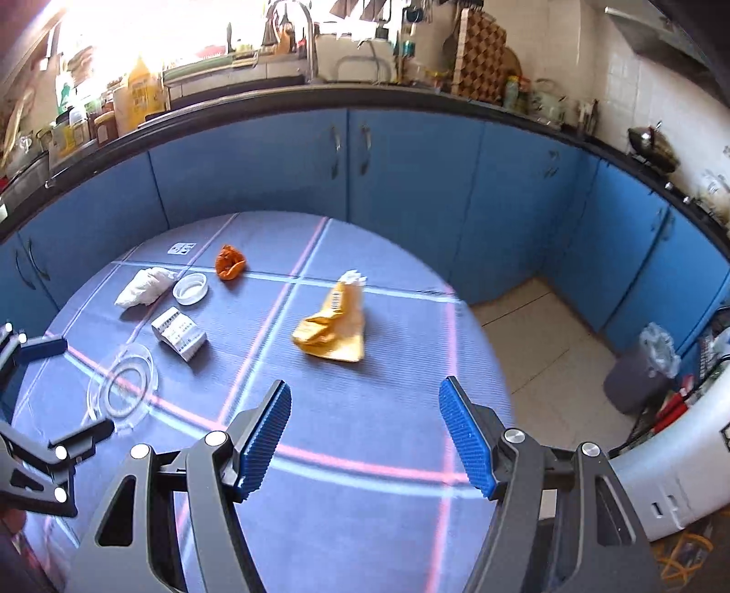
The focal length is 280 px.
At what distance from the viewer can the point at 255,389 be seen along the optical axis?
193 millimetres

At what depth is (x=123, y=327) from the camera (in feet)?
0.73

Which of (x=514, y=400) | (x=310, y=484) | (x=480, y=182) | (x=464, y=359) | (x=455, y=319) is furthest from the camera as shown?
(x=514, y=400)

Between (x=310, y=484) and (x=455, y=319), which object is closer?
(x=310, y=484)

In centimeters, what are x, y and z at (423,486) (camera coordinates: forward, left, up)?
(14.6, -3.7, -10.9)

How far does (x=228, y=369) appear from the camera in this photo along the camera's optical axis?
7.99 inches

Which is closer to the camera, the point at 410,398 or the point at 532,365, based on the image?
the point at 410,398

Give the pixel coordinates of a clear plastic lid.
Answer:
[121,387]

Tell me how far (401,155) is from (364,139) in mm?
100

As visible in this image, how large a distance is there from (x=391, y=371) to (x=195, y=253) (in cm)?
29.2

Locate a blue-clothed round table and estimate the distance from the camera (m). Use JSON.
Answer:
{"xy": [365, 410], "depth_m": 0.185}

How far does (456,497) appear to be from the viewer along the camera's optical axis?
14.0 cm

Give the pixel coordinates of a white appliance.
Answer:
[675,478]

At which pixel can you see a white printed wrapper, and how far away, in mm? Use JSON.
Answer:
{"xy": [179, 334], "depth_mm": 205}

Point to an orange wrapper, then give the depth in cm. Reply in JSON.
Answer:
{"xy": [229, 261], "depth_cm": 28.5}

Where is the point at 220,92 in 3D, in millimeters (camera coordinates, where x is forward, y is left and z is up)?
(616, 469, 713)

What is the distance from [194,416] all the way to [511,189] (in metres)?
0.94

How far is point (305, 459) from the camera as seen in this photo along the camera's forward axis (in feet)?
0.52

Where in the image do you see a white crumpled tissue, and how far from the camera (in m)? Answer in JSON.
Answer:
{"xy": [143, 285], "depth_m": 0.234}

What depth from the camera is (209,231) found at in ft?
1.17

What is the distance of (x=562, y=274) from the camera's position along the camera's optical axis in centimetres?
111.6

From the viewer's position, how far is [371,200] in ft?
1.94

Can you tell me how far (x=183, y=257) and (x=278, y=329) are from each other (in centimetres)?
20.2
